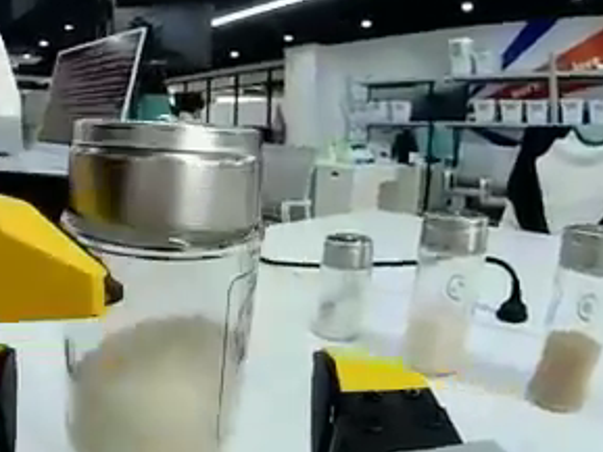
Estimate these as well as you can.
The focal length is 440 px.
- depth offset the spot at (443, 363) relative to the spot at (153, 246): 24.3 cm
